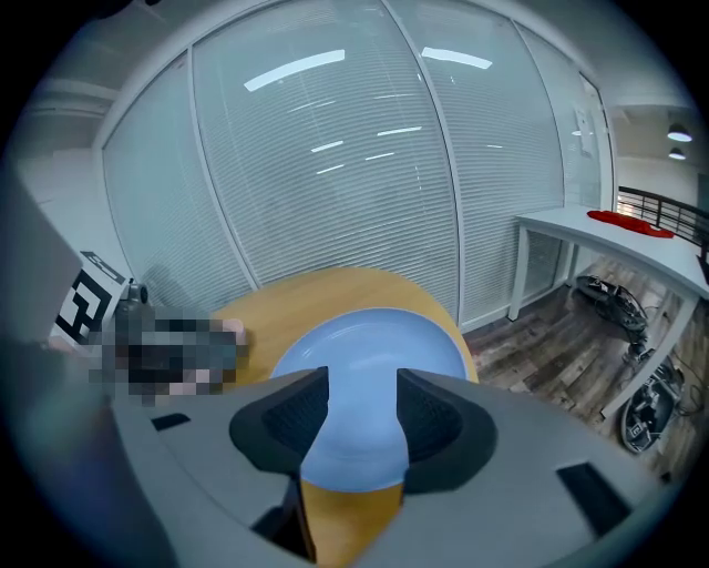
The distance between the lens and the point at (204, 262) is 30.1 inches.
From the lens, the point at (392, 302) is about 14.3 inches away.
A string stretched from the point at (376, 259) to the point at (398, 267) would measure 5.1 inches.
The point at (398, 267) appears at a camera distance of 33.6 inches.
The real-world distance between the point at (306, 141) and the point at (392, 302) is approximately 30.3 inches.
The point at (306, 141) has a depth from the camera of 23.3 inches.
